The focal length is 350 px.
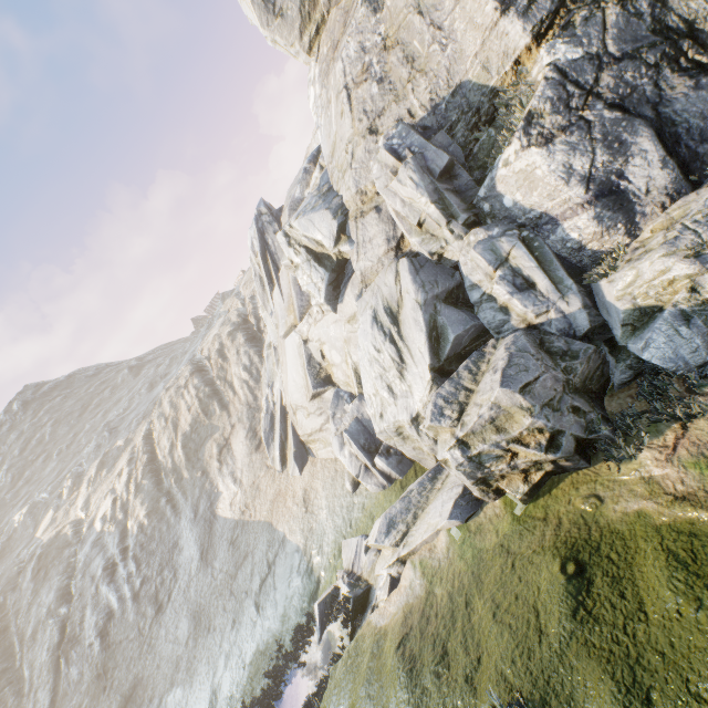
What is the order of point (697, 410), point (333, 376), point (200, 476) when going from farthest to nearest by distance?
point (200, 476), point (333, 376), point (697, 410)

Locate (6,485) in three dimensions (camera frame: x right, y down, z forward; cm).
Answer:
(-6720, 2532, 6838)

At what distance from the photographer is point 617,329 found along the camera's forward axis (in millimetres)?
7180

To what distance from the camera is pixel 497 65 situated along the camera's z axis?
8.93 metres

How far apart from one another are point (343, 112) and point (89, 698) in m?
34.5

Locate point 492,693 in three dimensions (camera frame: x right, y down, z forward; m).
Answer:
(2.06, 5.04, 5.26)

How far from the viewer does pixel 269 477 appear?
2269cm

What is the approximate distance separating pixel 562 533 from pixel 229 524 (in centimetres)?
2221

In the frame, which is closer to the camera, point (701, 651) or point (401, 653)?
point (701, 651)

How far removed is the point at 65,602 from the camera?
28938 millimetres

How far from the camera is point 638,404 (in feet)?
22.8

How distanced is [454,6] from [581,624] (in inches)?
544

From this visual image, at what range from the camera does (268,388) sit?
86.1 feet

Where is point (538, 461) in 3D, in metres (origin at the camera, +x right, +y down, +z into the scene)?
(3.72, 2.18, 7.14)

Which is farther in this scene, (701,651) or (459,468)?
(459,468)

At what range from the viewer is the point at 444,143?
1020 centimetres

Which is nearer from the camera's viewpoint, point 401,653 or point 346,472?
point 401,653

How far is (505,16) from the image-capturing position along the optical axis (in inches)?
332

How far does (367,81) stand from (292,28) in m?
6.52

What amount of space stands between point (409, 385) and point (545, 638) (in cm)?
651

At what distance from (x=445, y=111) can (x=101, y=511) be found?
44223 mm

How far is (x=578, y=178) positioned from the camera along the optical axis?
306 inches

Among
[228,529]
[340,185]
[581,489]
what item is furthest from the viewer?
[228,529]
